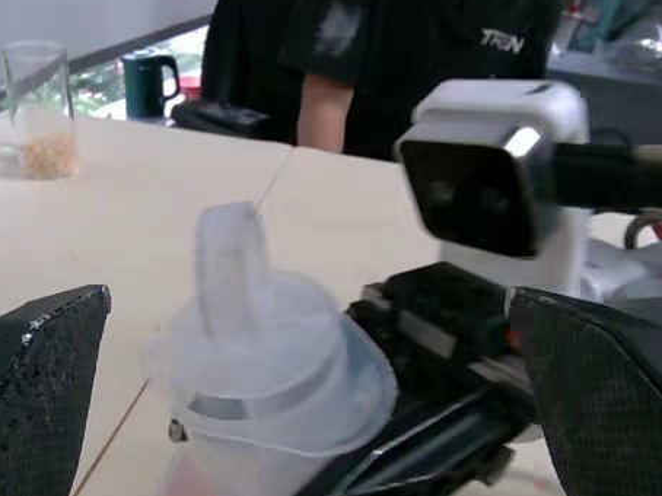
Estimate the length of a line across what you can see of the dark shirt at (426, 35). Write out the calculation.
True size ≈ 42.9 cm
Endpoints: (287, 35), (553, 35)
Size in pixels = 553 - 287 = 266 px
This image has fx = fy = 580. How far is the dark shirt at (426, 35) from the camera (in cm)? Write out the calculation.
Distance = focal length * true size / size in pixels = 580 * 42.9 / 266 = 93.5 cm
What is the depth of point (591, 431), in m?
0.078
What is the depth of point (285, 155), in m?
0.652
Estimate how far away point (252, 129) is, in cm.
94.5
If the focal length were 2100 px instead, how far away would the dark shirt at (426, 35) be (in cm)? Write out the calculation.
Distance = focal length * true size / size in pixels = 2100 * 42.9 / 266 = 338.7 cm
